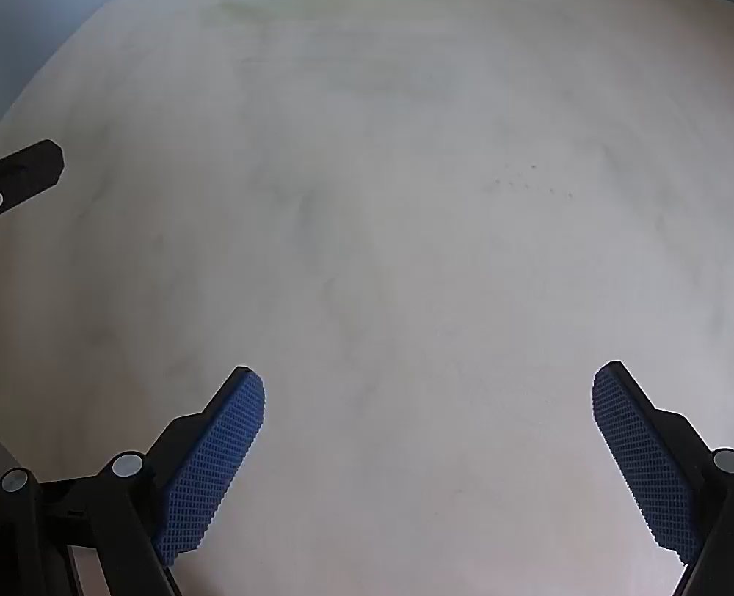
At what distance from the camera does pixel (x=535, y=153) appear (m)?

0.281

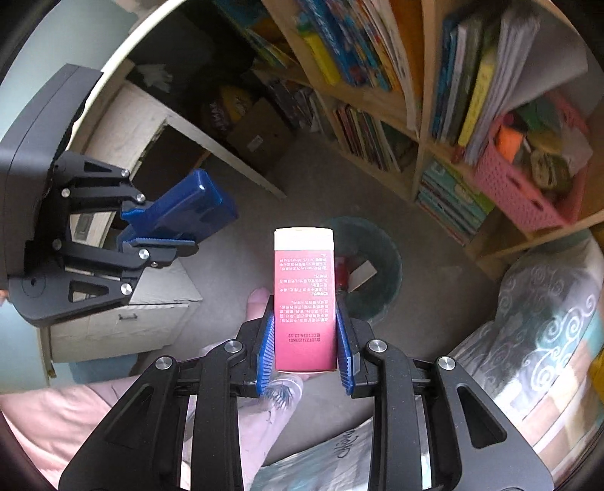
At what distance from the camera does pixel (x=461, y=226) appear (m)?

0.528

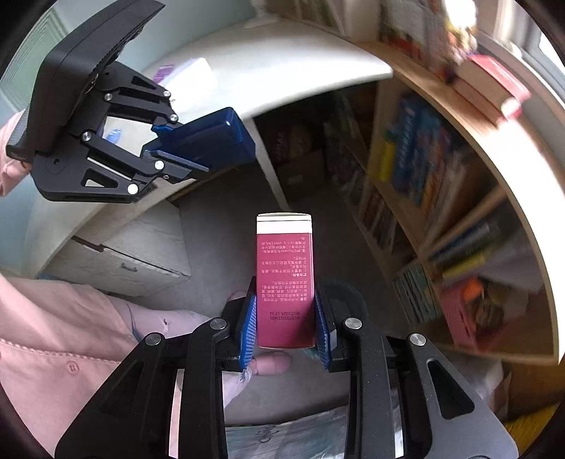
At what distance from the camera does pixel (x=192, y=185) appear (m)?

1.070

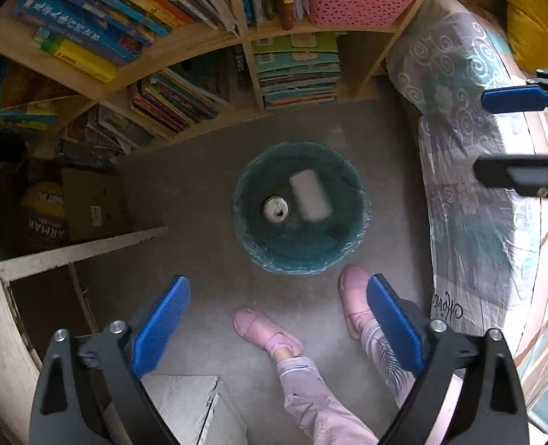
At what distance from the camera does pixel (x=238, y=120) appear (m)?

0.643

